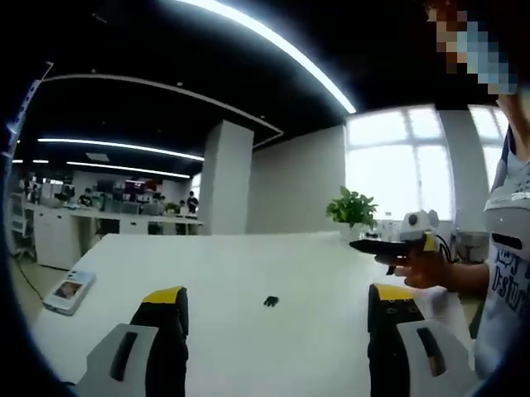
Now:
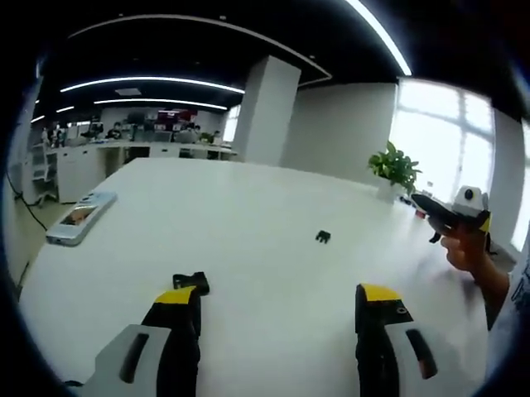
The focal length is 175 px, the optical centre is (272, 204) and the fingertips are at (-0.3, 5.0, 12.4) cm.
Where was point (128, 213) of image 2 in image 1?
[109, 290]
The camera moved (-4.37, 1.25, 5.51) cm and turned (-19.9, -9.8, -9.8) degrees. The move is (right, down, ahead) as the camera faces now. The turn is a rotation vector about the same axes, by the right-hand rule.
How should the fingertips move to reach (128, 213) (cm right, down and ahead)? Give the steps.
Match in image 1: (109, 290)
Lens distortion: too large to triangulate
Estimated depth ~ 17.6 cm
Right of the camera ~ -19.3 cm
Down from the camera ~ 1.2 cm
From the fingertips = (right, down, depth) - fingertips = (-19.3, 1.2, 17.6) - (-0.3, 5.0, 12.4) = (-19.0, -3.8, 5.2) cm
Between the fingers? no
